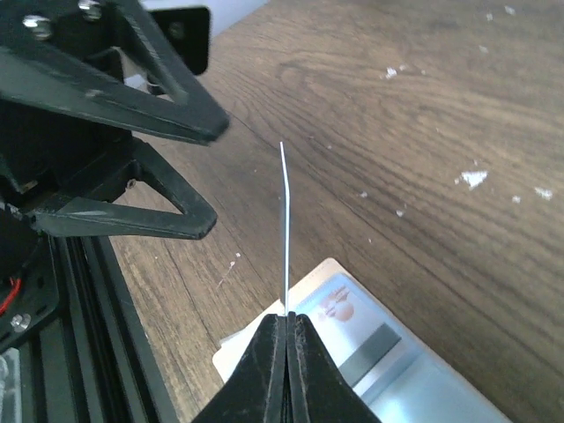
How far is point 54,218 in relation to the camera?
6.03 inches

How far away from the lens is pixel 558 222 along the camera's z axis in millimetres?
207

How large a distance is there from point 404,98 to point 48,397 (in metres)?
0.384

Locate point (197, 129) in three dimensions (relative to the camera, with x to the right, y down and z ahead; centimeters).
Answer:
(-2.8, -2.8, 11.6)

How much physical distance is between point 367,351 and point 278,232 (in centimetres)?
11.6

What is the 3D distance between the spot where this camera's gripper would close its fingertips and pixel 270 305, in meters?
0.146

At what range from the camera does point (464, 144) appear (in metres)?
0.267

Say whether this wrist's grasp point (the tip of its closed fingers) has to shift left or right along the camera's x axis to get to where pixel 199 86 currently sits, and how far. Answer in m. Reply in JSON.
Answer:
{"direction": "left", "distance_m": 0.031}

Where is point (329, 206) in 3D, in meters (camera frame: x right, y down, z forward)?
(0.039, -0.004, 0.273)

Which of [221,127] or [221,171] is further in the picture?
[221,171]

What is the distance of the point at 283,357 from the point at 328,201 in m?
0.212

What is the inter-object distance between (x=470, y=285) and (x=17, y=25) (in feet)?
0.781

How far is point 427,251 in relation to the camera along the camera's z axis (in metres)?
0.224

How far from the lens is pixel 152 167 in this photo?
179 millimetres

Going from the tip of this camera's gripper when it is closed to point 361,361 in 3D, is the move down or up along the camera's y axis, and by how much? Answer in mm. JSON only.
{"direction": "down", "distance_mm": 47}

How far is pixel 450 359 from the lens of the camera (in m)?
0.182

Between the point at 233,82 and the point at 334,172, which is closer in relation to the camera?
the point at 334,172

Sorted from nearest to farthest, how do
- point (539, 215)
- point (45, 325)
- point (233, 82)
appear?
point (539, 215) < point (45, 325) < point (233, 82)

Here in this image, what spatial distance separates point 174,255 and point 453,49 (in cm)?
33.7

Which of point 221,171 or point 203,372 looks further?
point 221,171

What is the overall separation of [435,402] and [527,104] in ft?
0.786

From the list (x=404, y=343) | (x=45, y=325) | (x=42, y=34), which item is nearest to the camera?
(x=42, y=34)

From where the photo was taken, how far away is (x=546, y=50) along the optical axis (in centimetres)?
30.0

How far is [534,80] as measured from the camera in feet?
0.929

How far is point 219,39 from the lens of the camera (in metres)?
0.563

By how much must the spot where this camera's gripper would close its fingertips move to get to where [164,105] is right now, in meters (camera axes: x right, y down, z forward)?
(-0.041, -0.070, 0.021)

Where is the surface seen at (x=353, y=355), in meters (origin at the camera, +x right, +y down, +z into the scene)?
(0.041, 0.080, 0.190)
